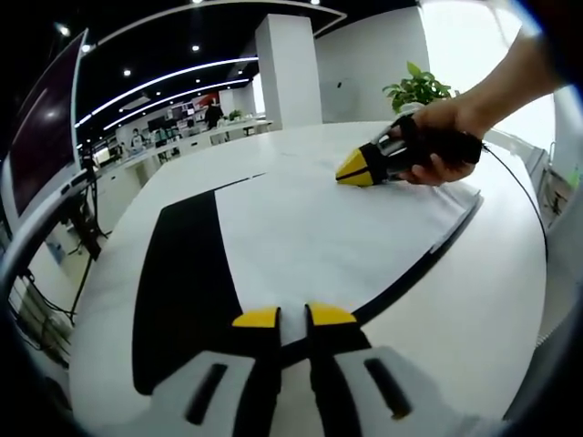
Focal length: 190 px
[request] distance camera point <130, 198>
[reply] 1.7 meters
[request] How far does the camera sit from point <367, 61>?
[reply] 2.1 meters
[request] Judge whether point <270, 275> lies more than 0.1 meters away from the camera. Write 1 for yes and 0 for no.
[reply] 1
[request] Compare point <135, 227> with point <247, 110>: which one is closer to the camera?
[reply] Point <135, 227>
